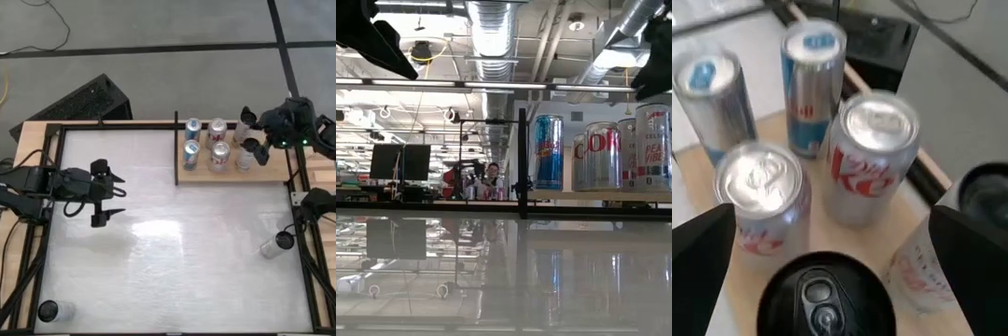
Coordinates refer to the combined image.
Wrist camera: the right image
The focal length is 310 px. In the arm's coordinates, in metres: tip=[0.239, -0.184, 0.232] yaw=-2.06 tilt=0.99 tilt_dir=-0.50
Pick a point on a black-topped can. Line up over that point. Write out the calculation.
Black-topped can: at (825, 293)
Where the gripper would land: (829, 246)
Offset right in the image: about -0.002 m
Offset up in the image: about -0.019 m
Image right, in the arm's axes = (cos(yaw), sin(yaw)) = (cos(-2.06), sin(-2.06)) = (-0.470, -0.883)
Image up, in the arm's axes = (-sin(yaw), cos(yaw)) = (0.883, -0.470)
Move = offset right * image right + offset up * image up = -0.002 * (-0.470, -0.883) + (-0.019) * (0.883, -0.470) = (-0.016, 0.011) m
Target = tip + move = (0.239, -0.184) + (-0.016, 0.011) = (0.223, -0.173) m
Length of the move = sqrt((-0.016)^2 + 0.011^2) = 0.019 m
Lined up before the move (within 0.02 m)? 0.019 < 0.02, so yes
